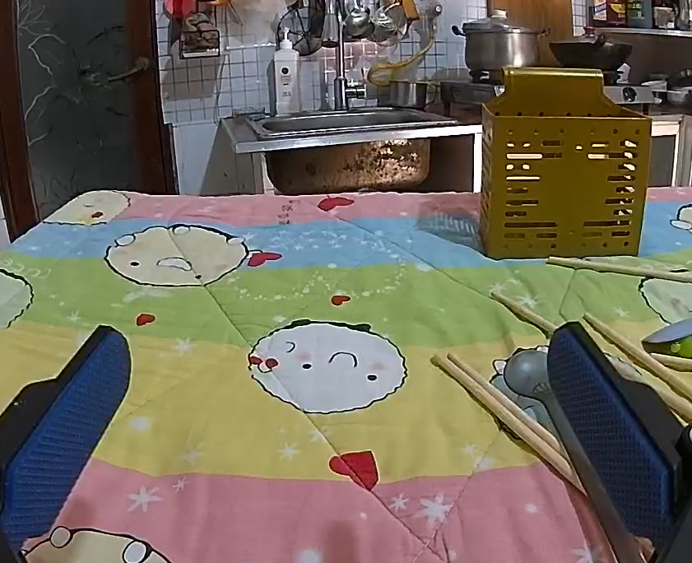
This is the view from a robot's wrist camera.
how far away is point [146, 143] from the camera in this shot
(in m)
Approximately 1.549 m.
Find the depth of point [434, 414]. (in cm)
Approximately 25.9 cm.
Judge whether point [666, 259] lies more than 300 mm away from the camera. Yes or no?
yes
